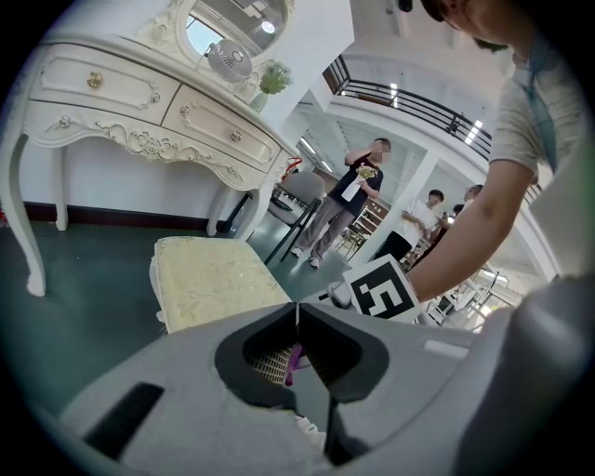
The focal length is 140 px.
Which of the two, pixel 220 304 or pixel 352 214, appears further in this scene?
pixel 352 214

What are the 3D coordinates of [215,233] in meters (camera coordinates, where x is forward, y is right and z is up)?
(0.976, -0.624, 0.012)

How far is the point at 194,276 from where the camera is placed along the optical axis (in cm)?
21.7

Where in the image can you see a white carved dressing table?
(139,112)

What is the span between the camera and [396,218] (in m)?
1.912

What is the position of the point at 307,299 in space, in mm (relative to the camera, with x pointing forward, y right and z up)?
(207, 15, -100)

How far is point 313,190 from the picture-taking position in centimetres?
112.5

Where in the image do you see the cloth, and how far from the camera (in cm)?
(294,361), 14.9 cm

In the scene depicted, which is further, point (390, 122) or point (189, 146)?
point (390, 122)

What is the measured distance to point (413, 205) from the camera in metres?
1.722

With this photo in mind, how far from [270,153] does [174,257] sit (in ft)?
1.489

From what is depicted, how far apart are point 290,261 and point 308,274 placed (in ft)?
0.712

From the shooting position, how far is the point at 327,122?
10.079 feet

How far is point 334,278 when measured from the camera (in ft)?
5.325

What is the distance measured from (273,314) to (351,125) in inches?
166.47

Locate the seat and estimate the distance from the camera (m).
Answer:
[218,278], 0.247 m

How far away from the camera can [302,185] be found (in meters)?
1.170

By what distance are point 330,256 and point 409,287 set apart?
2258 mm

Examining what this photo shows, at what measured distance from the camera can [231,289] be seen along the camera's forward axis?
24.7 centimetres
